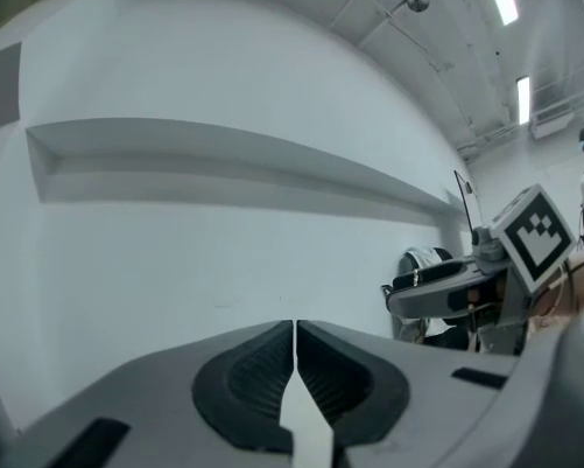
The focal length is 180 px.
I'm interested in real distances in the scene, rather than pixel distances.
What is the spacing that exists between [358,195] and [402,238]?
0.438 meters

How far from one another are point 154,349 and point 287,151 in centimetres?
69.6

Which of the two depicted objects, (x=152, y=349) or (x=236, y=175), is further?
(x=236, y=175)

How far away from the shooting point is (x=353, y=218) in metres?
0.789

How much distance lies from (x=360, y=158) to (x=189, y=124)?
59.4cm

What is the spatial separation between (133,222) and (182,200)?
15.4 centimetres

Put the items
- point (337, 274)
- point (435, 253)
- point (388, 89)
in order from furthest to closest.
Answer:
point (388, 89) → point (435, 253) → point (337, 274)

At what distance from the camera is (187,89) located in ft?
1.153

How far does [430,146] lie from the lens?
130.1 centimetres

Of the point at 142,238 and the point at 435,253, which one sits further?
the point at 435,253

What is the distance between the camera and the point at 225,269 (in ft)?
1.607

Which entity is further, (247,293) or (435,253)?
(435,253)

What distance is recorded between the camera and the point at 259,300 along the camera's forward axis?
0.517 m

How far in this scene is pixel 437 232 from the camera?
1345mm

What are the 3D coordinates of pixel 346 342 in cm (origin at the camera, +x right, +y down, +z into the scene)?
(2.7, 5.3, 7.6)

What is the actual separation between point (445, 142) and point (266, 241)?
3058mm

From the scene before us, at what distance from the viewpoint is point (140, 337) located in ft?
1.108

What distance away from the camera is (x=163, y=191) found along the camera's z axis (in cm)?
44.0

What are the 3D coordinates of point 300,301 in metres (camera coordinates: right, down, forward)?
(0.028, 0.232, 0.581)

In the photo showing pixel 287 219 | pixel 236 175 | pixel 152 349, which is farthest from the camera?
pixel 287 219

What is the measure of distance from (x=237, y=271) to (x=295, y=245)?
0.219 metres

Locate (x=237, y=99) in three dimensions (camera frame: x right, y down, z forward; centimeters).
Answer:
(-15.7, -38.6, 41.9)

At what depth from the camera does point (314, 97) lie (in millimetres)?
582
